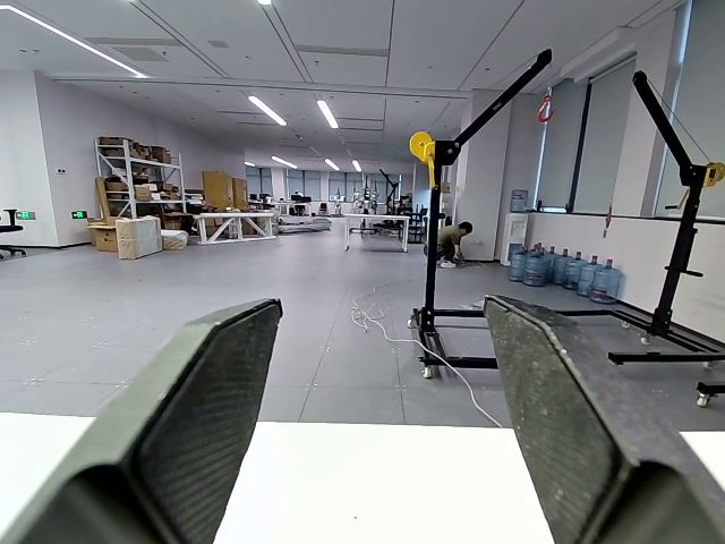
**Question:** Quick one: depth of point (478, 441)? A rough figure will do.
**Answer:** approx. 0.40 m

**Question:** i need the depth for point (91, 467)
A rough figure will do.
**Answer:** approx. 0.05 m

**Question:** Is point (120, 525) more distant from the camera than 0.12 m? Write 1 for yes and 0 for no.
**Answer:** 0

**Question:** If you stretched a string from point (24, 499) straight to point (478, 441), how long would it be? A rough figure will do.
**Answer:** approx. 0.45 m

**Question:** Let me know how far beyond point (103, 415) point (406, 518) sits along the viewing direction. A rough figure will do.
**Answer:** approx. 0.25 m

